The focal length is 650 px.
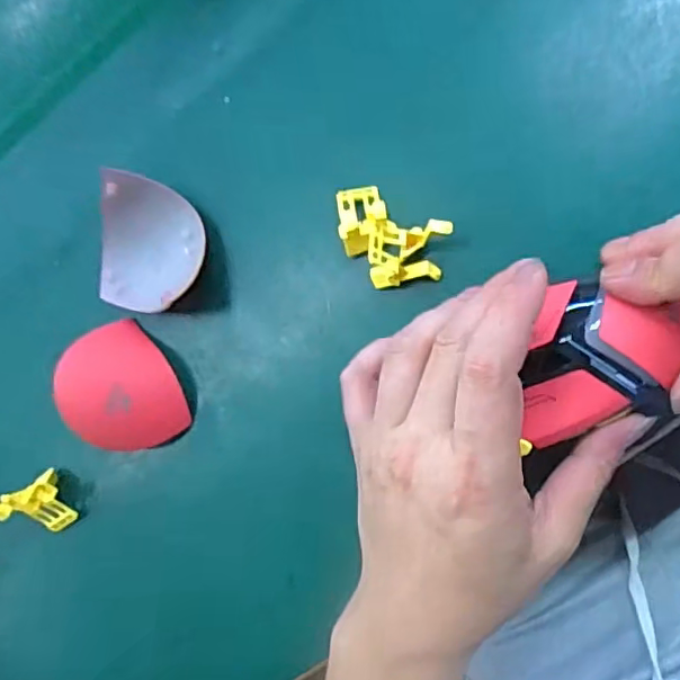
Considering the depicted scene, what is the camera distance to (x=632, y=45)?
32.1cm

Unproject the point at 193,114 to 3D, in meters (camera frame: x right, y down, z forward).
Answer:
(-0.066, -0.104, 0.344)

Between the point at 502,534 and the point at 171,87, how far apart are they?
26.1cm

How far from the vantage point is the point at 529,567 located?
235 millimetres

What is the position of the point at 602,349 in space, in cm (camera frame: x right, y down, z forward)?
(10.2, 0.4, 24.1)

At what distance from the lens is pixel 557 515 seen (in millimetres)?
245

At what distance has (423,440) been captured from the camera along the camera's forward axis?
23.8 centimetres

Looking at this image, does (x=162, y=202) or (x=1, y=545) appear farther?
(x=1, y=545)

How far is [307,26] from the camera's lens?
0.330 m

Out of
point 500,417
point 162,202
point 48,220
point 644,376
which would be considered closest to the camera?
point 500,417

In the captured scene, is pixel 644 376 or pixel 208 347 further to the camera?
pixel 208 347

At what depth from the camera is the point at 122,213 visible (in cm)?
33.2

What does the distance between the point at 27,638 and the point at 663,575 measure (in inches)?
14.71

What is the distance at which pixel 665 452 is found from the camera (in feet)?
1.435

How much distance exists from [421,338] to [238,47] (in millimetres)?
177

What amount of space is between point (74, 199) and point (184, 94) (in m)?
0.077

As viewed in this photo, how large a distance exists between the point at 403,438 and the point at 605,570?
236 millimetres

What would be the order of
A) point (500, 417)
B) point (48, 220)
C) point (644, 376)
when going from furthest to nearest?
point (48, 220) > point (644, 376) > point (500, 417)

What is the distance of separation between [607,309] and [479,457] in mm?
78

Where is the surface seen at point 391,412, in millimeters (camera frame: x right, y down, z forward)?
(21, 29, 255)

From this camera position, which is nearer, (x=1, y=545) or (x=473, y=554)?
(x=473, y=554)

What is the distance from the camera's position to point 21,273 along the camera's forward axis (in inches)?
14.66

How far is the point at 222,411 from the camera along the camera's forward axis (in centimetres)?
33.2
